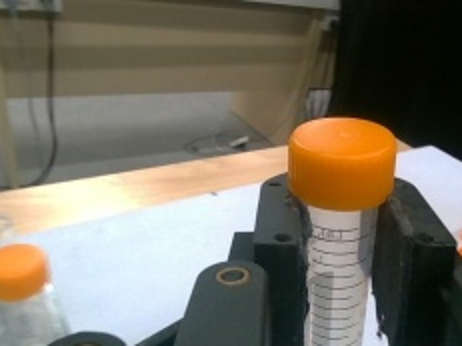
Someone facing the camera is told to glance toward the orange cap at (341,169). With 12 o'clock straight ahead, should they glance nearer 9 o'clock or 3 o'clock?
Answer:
9 o'clock.
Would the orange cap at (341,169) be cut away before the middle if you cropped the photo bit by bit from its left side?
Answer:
No.
